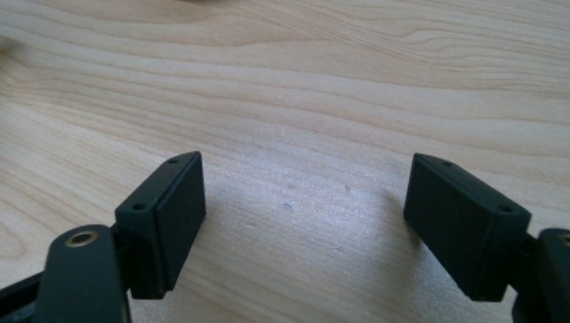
From the camera's point of view, which is nearer: point x=344, y=137 or point x=508, y=223? Answer in a sentence.

I'd say point x=508, y=223.

Tell me if point x=298, y=64 is beyond 2.6 inches from the camera.

yep

Which is at a greater distance from the camera, point x=336, y=83 or point x=311, y=287? Tell me briefly.

point x=336, y=83

